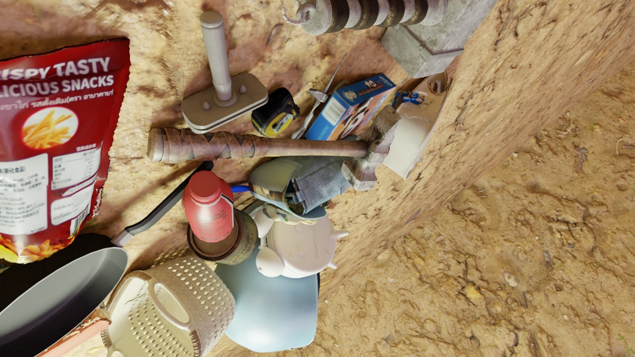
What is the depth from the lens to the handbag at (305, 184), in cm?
71.1
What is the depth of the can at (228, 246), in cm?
70.6
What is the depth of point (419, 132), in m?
0.828
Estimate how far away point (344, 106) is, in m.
0.651
